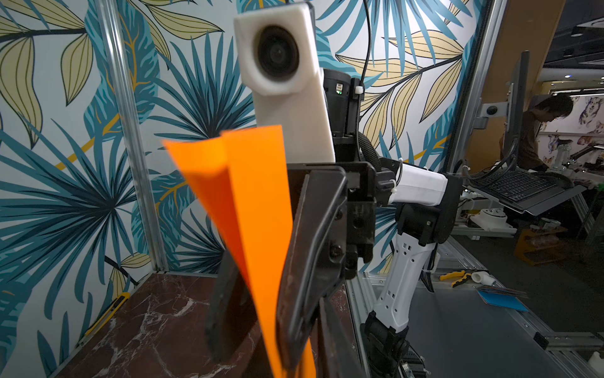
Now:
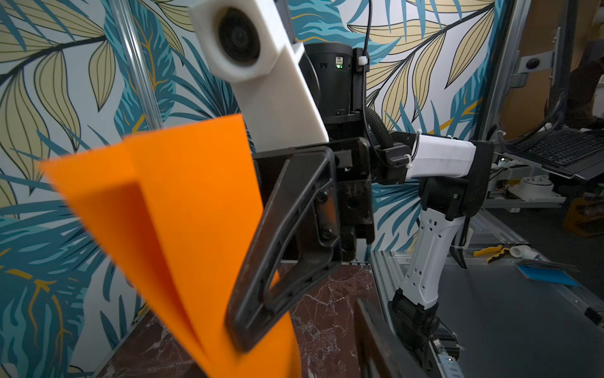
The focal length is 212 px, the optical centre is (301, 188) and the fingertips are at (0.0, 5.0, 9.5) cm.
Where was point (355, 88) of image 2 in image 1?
[351, 113]
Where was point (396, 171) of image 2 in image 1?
[382, 194]
